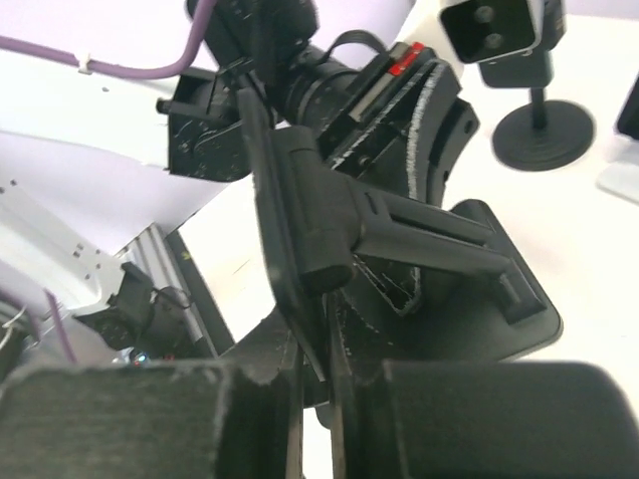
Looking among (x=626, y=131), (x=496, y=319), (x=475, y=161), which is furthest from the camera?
(x=475, y=161)

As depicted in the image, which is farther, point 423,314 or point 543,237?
point 543,237

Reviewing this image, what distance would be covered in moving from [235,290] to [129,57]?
1.369 feet

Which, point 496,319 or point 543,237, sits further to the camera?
point 543,237

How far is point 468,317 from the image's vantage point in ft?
0.482

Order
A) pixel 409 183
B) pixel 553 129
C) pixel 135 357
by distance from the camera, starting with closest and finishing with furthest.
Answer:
1. pixel 409 183
2. pixel 553 129
3. pixel 135 357

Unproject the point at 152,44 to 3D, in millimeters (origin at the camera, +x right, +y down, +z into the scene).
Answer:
(-274, -319, 641)

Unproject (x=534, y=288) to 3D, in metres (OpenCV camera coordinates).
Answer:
(0.075, 0.017, 0.136)

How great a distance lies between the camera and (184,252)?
0.699 metres

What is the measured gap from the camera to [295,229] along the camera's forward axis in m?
0.092

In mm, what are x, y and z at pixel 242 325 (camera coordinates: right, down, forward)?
(-104, 117, 531)

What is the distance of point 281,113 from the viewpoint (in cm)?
27.1

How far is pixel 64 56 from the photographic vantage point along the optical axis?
26.0 centimetres

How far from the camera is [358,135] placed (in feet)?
0.668

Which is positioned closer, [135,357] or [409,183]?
[409,183]

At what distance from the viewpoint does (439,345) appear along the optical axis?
0.495 ft

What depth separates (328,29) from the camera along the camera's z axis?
77.4 cm

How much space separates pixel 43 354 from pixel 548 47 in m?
0.879

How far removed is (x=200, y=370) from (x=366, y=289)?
147mm

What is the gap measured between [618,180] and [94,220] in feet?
2.652

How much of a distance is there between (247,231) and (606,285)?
485 millimetres

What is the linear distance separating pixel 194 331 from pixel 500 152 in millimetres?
479

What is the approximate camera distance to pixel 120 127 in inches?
10.59
